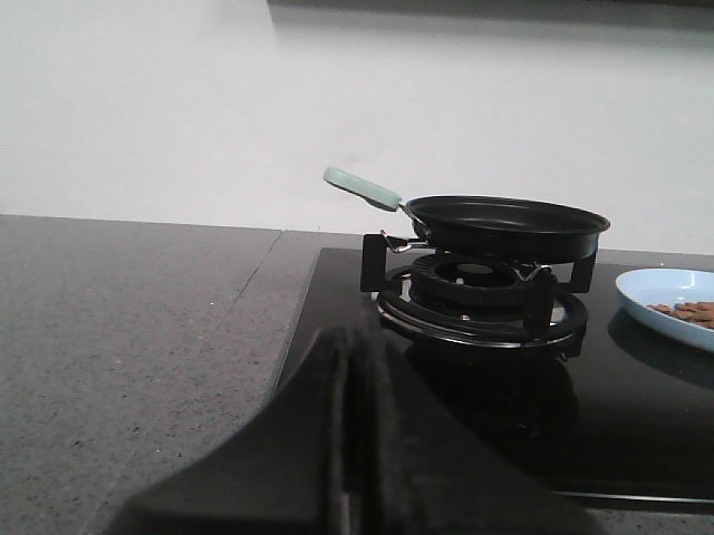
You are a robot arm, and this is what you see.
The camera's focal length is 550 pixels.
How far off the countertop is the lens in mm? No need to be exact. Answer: 176 mm.
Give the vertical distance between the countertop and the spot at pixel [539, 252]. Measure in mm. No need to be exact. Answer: 77 mm.
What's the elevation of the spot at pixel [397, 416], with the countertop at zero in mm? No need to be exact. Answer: 130 mm.
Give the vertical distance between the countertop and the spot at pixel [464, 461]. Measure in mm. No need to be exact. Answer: 133 mm.
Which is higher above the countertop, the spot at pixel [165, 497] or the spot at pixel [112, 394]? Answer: The spot at pixel [165, 497].
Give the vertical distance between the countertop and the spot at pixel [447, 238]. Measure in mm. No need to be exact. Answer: 81 mm.
